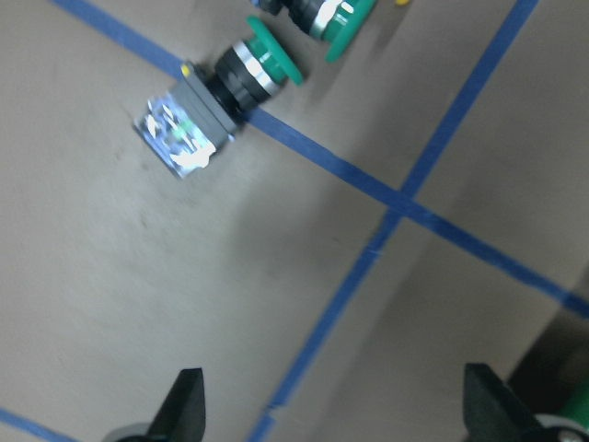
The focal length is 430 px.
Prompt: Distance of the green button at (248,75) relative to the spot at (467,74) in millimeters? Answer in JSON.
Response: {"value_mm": 120}

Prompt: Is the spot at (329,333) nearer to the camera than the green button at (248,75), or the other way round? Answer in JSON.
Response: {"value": "green button at (248,75)"}

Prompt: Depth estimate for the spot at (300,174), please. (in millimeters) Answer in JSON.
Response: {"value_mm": 247}

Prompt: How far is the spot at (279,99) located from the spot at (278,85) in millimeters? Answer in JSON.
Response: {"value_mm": 14}

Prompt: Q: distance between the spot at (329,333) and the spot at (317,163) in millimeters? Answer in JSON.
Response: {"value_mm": 108}

